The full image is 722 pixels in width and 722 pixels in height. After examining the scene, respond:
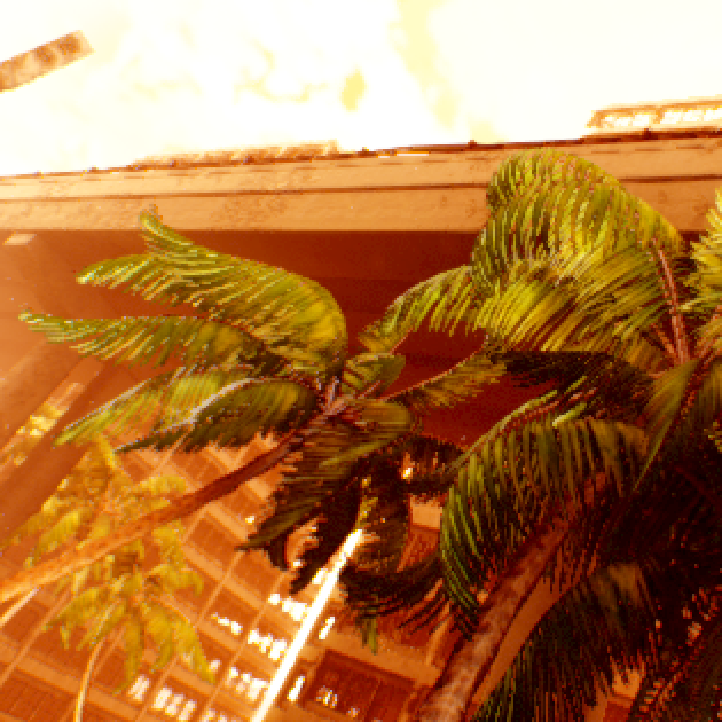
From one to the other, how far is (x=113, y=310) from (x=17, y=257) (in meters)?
4.04

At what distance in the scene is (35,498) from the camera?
108 ft

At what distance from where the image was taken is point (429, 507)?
116 ft

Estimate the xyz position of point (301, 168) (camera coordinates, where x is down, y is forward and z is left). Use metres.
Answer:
(-6.27, 23.92, 1.79)

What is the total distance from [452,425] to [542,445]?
21924mm

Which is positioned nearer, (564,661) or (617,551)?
(564,661)

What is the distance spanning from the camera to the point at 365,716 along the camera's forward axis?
3077 centimetres

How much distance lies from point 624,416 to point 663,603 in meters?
2.16

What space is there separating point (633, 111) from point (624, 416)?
153 feet

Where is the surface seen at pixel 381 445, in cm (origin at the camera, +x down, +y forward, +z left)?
(101, 939, -32)

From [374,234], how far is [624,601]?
50.6 feet

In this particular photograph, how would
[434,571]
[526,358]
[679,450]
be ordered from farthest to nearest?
1. [434,571]
2. [526,358]
3. [679,450]

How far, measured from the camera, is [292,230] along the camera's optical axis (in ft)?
73.1

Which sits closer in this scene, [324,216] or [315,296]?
[315,296]

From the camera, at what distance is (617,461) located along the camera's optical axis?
5.89m

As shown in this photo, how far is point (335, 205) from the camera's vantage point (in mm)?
21768

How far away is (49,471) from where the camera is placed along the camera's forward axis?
33.0 metres

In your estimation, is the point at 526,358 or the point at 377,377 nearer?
the point at 526,358

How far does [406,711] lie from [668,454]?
27302 millimetres

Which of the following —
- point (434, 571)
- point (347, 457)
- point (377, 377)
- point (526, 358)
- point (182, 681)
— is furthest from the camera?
point (182, 681)

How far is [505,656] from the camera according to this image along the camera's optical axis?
1490cm

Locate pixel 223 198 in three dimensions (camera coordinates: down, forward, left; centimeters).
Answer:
(-549, 2520, 434)

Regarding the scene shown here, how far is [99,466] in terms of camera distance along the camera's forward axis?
33608 millimetres
